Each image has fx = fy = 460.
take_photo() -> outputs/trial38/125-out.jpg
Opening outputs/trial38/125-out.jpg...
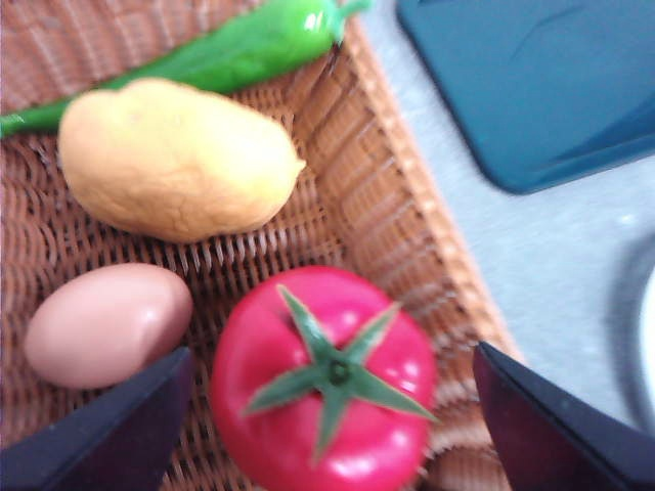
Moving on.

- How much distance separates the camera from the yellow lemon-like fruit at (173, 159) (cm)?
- Approx. 17.7cm
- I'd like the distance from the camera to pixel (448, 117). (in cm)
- Approx. 28.9cm
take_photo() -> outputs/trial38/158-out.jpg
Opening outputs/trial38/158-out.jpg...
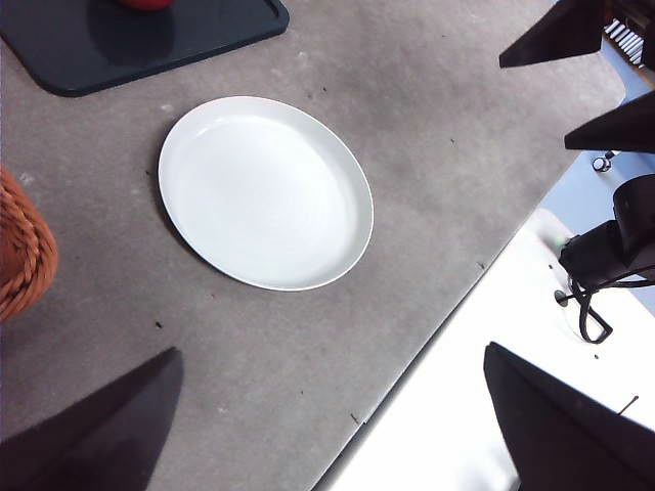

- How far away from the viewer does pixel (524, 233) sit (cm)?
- Approx. 54.5cm
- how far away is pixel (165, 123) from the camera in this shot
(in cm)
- Approx. 39.1cm
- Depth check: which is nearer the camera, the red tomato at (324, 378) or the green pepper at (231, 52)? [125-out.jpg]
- The red tomato
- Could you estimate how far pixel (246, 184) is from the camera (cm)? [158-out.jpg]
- Approx. 39.9cm
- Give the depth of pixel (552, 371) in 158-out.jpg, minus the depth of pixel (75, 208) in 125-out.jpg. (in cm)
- 24.8cm
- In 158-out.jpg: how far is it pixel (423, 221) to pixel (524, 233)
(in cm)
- Approx. 14.6cm
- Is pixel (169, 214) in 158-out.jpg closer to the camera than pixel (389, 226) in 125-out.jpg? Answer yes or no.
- No
